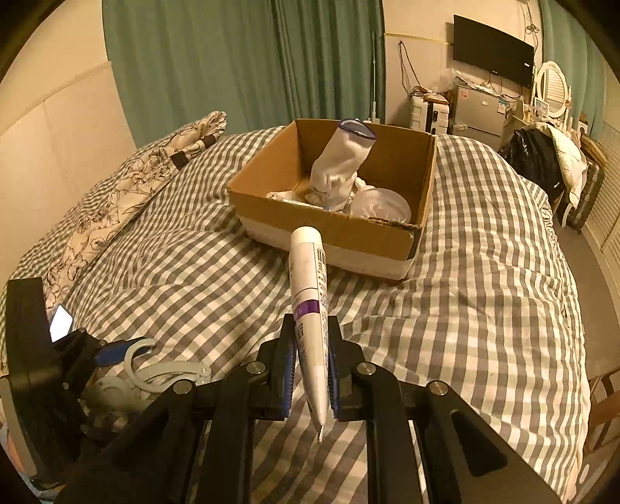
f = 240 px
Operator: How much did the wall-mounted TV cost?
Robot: I can't tell its price from the photo.
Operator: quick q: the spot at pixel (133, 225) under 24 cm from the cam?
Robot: Nope.
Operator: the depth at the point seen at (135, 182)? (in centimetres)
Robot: About 45.8 cm.
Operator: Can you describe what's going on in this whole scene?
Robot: A black gripper is holding a white tube with a purple band above a bed covered in black-and-white checkered fabric. An open cardboard box with a few white and clear items inside sits on the bed, and a pale green-grey object lies at the left. Behind the bed are green curtains, a dark screen on the wall, a small fridge-like cabinet and an oval mirror.
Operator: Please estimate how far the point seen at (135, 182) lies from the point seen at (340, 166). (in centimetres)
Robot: About 51.2 cm.
